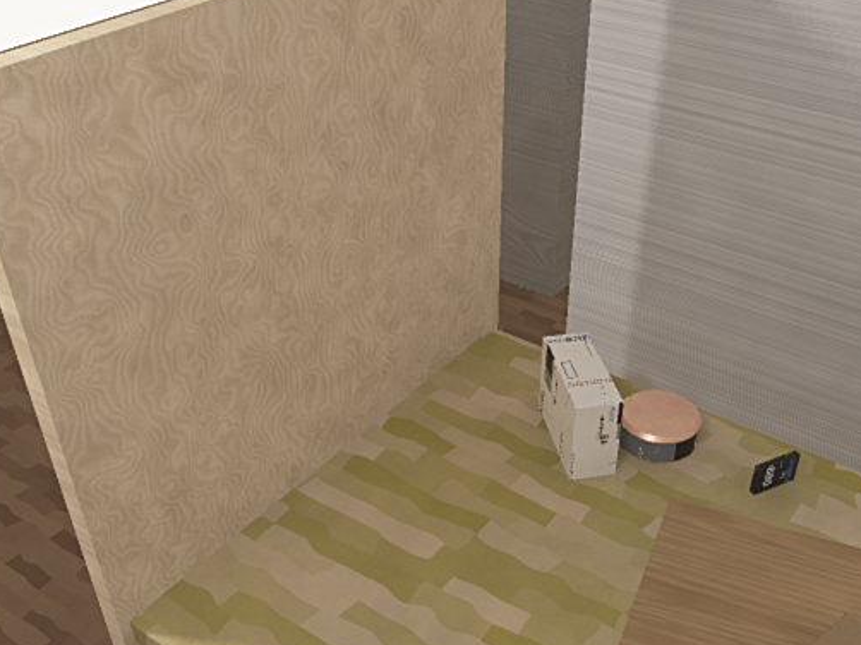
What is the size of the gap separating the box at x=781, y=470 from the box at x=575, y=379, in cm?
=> 13.2 cm
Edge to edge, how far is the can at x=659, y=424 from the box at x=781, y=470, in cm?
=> 7.0 cm
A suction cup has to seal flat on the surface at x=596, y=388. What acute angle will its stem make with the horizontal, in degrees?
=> 90°
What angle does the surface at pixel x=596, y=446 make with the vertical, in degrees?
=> 0°
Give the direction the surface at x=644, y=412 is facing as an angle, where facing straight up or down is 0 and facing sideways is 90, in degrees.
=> 0°
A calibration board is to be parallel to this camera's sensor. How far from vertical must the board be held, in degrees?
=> 34°
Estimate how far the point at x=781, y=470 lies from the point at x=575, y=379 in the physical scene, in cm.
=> 22.0 cm
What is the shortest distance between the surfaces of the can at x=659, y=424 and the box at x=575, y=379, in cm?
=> 1.7 cm
